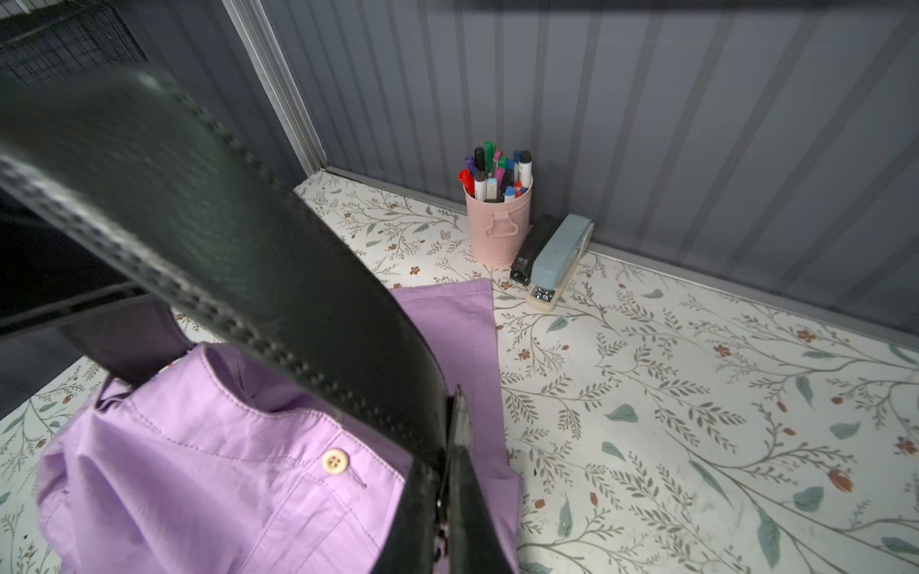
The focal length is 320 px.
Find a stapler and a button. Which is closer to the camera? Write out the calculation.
Stapler: at (556, 261), depth ~ 40.5 cm
Button: at (333, 459), depth ~ 19.9 cm
Depths: 19.9 < 40.5
Closer to the camera: button
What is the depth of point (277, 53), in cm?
63.4
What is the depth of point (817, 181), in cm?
32.8
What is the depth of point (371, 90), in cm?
57.5
